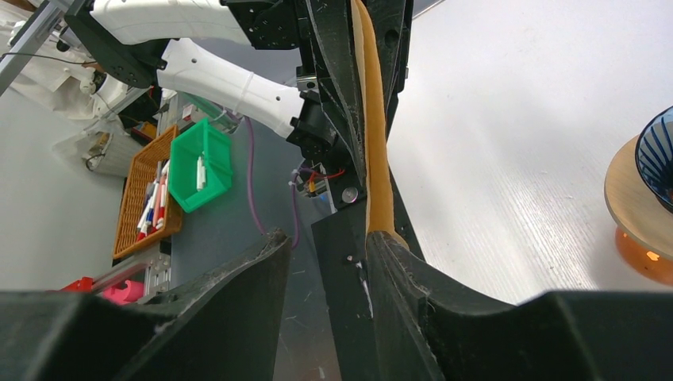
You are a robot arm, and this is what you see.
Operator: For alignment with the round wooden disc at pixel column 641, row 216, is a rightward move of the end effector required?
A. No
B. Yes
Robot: B
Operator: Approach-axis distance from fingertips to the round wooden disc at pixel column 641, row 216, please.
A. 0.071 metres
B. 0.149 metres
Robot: A
